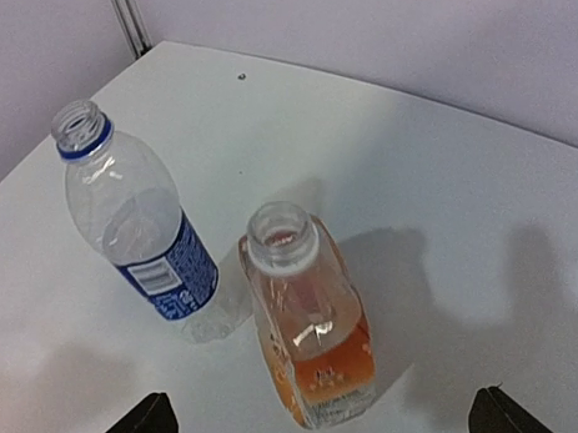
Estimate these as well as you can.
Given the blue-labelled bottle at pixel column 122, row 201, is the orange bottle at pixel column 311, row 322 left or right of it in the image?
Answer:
right
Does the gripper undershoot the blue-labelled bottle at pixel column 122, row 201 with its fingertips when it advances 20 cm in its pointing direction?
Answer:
no
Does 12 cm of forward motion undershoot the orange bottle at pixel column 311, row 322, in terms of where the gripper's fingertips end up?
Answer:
no
